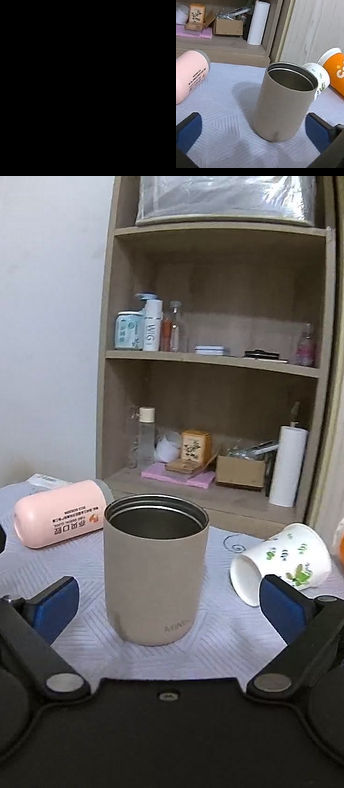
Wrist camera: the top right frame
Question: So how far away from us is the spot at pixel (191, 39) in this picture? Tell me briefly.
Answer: Maybe 75.7 centimetres.

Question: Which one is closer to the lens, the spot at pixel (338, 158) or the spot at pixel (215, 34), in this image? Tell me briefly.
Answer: The spot at pixel (338, 158) is nearer the lens.

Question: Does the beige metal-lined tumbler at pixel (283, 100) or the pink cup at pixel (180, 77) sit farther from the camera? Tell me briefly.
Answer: The pink cup lies farther out.

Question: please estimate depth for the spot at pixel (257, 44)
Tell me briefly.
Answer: About 84.1 centimetres from the camera.

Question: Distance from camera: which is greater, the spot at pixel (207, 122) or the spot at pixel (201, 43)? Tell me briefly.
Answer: The spot at pixel (201, 43), by depth.

